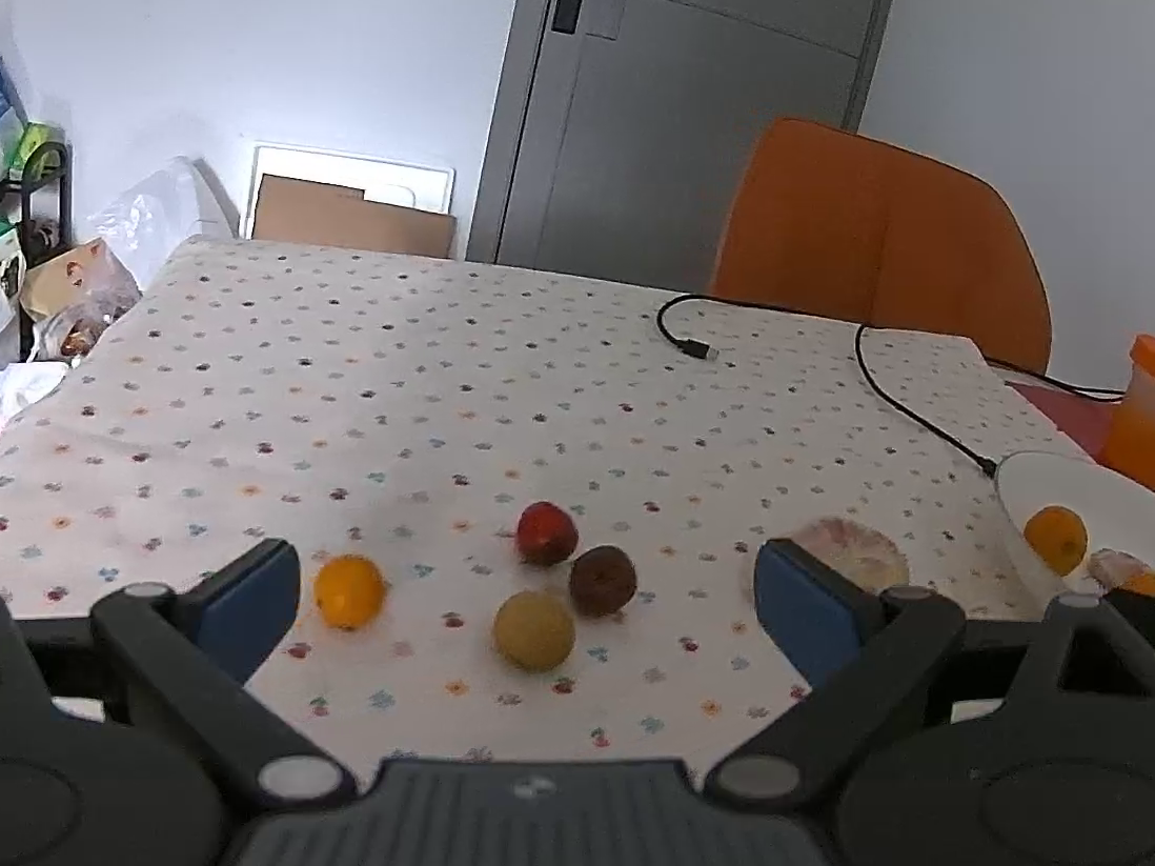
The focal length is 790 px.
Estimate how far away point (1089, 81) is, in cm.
103.0
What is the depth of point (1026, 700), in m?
0.064
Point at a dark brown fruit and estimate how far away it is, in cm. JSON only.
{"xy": [601, 579], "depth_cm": 27.8}
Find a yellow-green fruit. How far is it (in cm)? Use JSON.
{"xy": [532, 630], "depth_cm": 24.7}
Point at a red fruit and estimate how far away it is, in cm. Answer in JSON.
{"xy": [544, 530], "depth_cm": 29.7}
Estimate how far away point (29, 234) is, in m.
1.486
